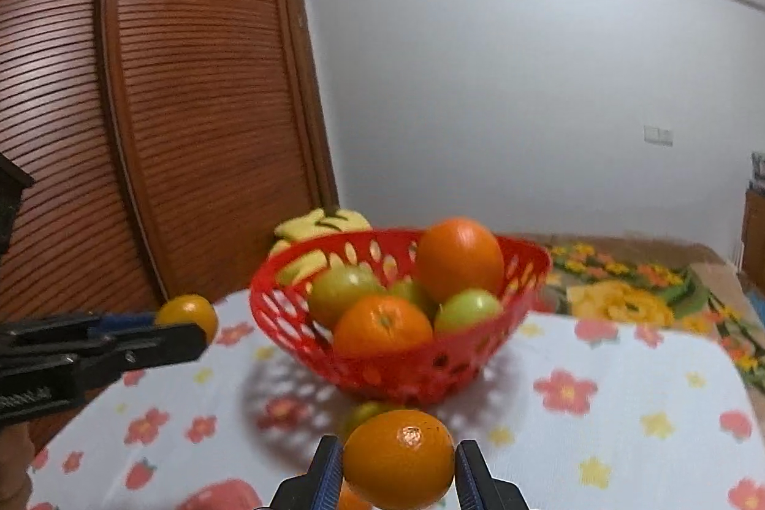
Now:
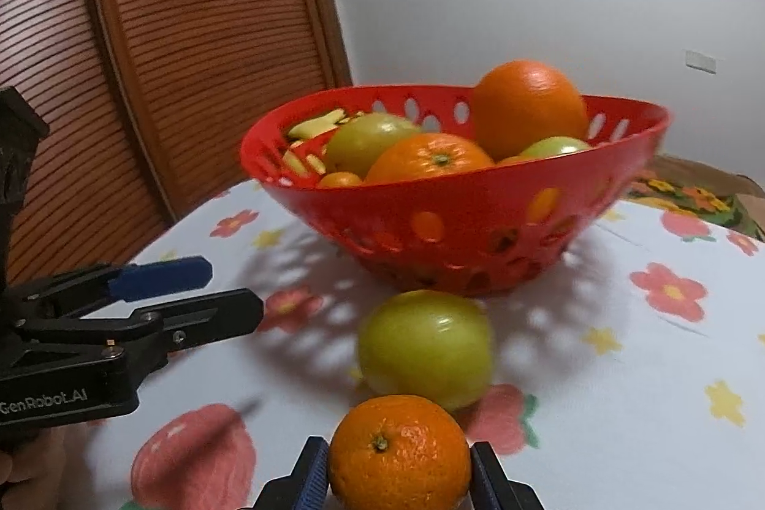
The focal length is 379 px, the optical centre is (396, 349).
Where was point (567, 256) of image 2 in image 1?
[486, 372]
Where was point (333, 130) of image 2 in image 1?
[313, 275]
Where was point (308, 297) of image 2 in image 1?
[297, 405]
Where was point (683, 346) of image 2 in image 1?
[566, 435]
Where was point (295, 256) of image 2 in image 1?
[285, 371]
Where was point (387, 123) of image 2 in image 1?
[353, 274]
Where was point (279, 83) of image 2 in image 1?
[267, 183]
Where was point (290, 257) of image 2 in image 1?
[281, 371]
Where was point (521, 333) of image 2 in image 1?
hidden
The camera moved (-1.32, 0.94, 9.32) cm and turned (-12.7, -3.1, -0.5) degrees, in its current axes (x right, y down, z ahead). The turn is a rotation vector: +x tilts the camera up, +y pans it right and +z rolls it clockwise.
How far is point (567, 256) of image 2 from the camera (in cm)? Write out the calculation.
Same point in image 1: (486, 372)
Lens distortion: too large to triangulate
Depth ≈ 21.7 cm
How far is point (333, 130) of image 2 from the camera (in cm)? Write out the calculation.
Same point in image 1: (313, 275)
Lens distortion: too large to triangulate
Depth ≈ 24.9 cm
